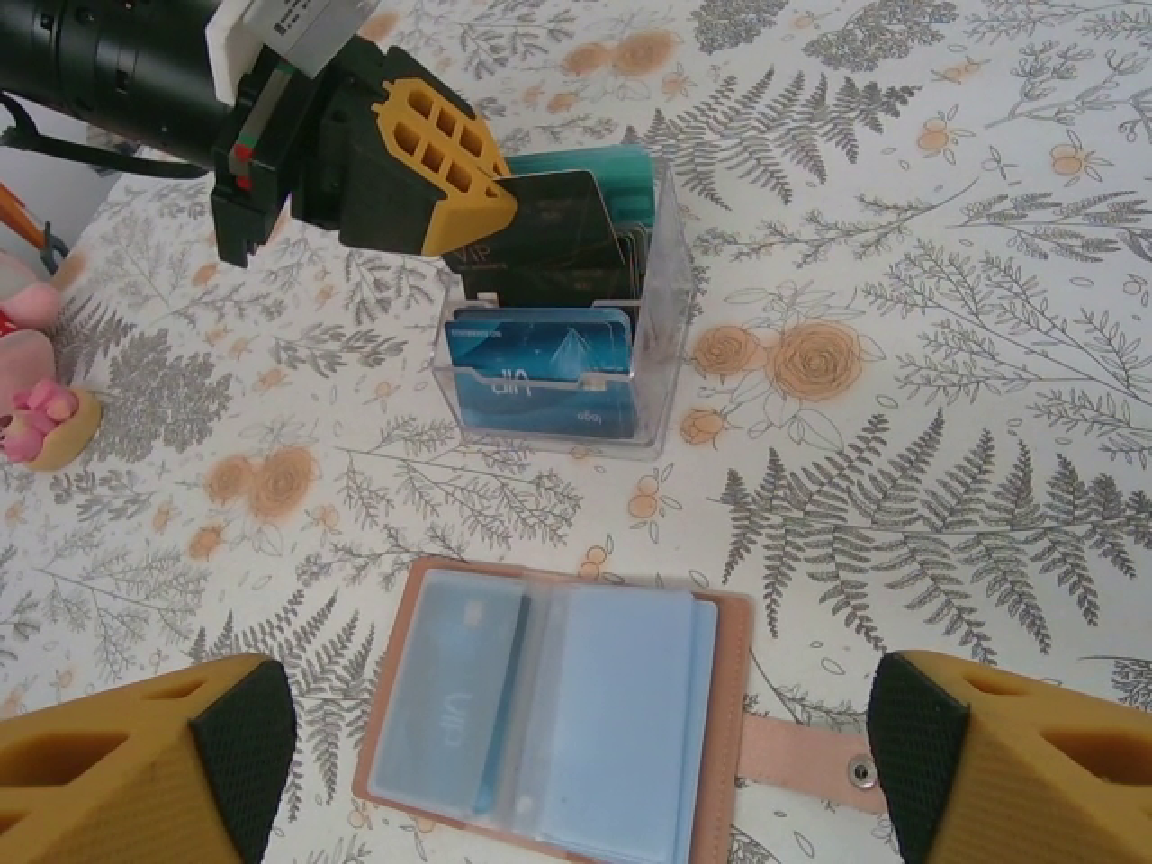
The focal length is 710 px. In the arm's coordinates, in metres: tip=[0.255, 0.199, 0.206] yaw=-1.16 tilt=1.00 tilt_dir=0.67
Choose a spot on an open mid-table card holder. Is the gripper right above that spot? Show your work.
Open mid-table card holder: pixel (729, 711)
Going straight down, the gripper lands at: (784, 763)
Gap right in the picture ≈ -0.017 m
Gap up in the picture ≈ 0.018 m
Picture right, in the arm's axes = (cos(yaw), sin(yaw)) = (cos(-1.16), sin(-1.16)) = (0.399, -0.917)
Picture up, in the arm's axes = (-sin(yaw), cos(yaw)) = (0.917, 0.399)
Move = gap right · picture right + gap up · picture up = -0.017 · (0.399, -0.917) + 0.018 · (0.917, 0.399) = (0.010, 0.023) m
Target = tip + move = (0.255, 0.199) + (0.010, 0.023) = (0.265, 0.222) m
Distance to move = √(0.010² + 0.023²) = 0.025 m
Lined up (within 0.02 m)? 0.025 ≥ 0.02, so no
